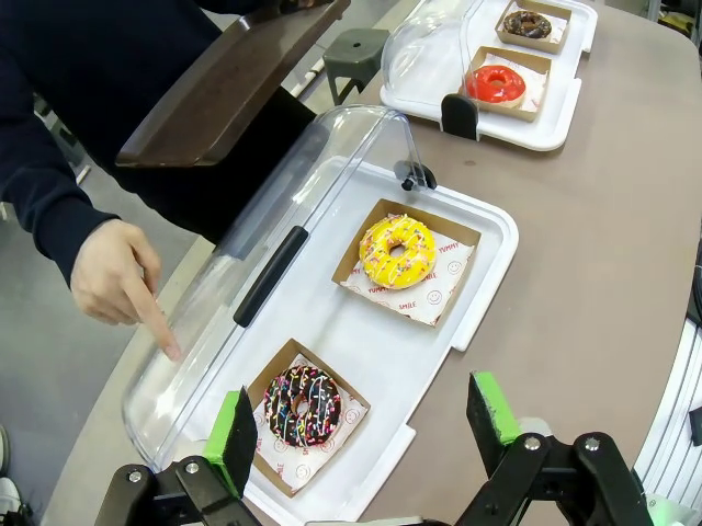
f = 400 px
With the gripper opened to 0.12m, will the yellow donut @ column 403, row 271 fit between the fingers?
A. Yes
B. No
A

So how far away from us is the yellow donut @ column 403, row 271 in this picture?
A. 0.457m
B. 0.824m
C. 0.253m
A

